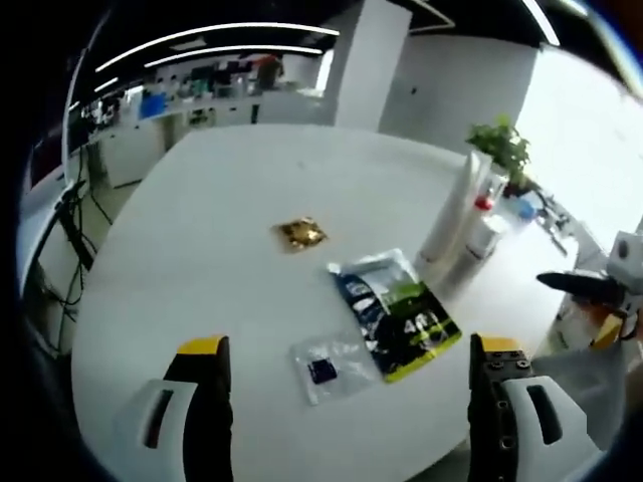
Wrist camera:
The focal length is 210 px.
### How far is the spot at pixel column 452, row 115 from me, looking through this camera? Answer in centimeters. Leave out the unit.
208.5

### which is deeper the spot at pixel column 398, row 72 or the spot at pixel column 265, row 122
spot at pixel column 398, row 72

### how far away is the spot at pixel column 426, row 75 from the camera in this shot
Answer in centimeters. Leave out the unit.
207.4

